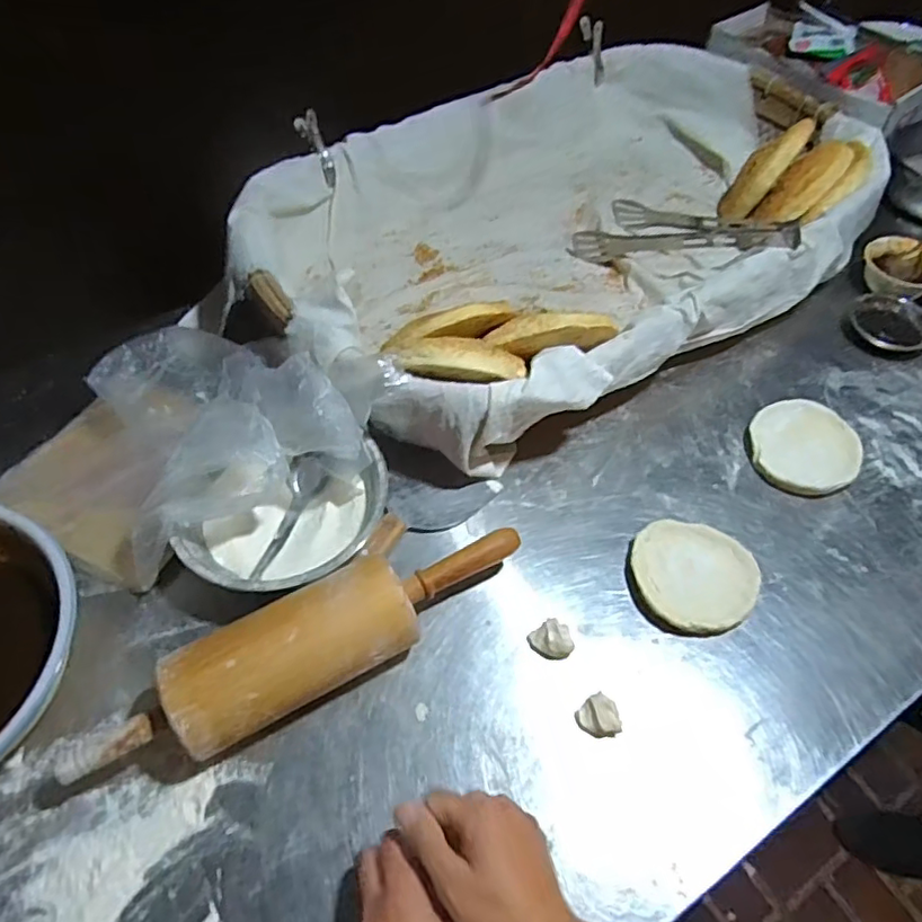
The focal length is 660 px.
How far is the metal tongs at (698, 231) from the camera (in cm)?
81.4
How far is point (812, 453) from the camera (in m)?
0.67
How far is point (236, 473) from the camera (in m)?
0.56
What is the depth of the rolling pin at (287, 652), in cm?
52.3
